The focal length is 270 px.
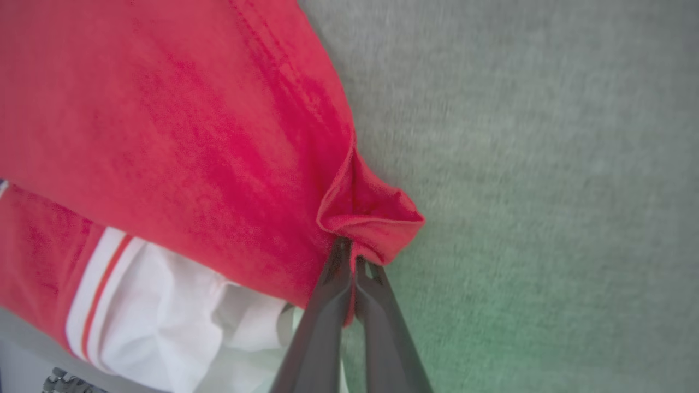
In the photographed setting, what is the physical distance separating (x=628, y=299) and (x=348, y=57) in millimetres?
118

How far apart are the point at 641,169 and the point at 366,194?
84 millimetres

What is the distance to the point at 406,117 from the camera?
0.089m

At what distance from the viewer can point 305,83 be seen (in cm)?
9.0

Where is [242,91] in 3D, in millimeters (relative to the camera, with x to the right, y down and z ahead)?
(-37, -36, 94)

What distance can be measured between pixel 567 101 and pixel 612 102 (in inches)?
0.52

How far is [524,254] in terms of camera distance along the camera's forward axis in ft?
0.283

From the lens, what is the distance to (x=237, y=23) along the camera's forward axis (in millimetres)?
90

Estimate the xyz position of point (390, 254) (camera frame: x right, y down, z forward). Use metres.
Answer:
(0.014, 0.019, 0.089)

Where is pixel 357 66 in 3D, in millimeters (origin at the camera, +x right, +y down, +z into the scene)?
(3, -43, 90)

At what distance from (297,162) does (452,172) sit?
0.170 feet

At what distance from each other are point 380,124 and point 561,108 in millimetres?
55

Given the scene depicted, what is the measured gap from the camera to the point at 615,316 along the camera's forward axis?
0.082 metres

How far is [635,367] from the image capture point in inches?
3.21

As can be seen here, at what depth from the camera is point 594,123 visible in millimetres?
80

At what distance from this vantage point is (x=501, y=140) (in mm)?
85

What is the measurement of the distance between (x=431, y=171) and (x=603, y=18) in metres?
0.068

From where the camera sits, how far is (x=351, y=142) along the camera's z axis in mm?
88
